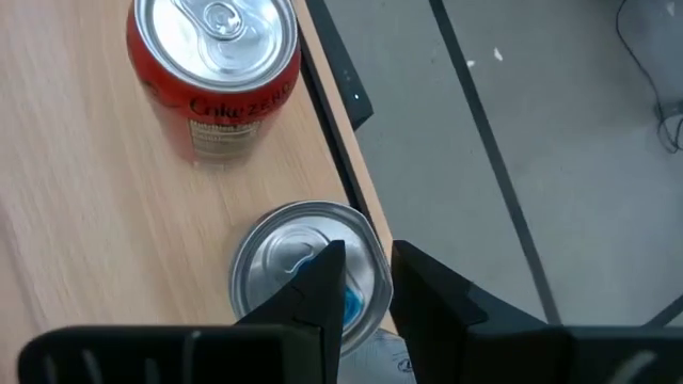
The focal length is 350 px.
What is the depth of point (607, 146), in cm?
180.3
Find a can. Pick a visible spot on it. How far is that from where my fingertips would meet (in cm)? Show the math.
Where the fingertips would meet: pixel (372, 253), depth ~ 10.9 cm
Can: pixel (215, 53), depth ~ 12.0 cm
Forward = object depth - fingertip depth = 12.0 - 10.9 = 1.1 cm
Right of the fingertips ~ -5.4 cm
Down from the fingertips ~ -6.8 cm
Total distance = sqrt(forward**2 + right**2 + down**2) = sqrt(1.1**2 + (-5.4)**2 + (-6.8)**2) = 8.8 cm
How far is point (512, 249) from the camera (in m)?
1.51
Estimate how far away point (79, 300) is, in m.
0.20
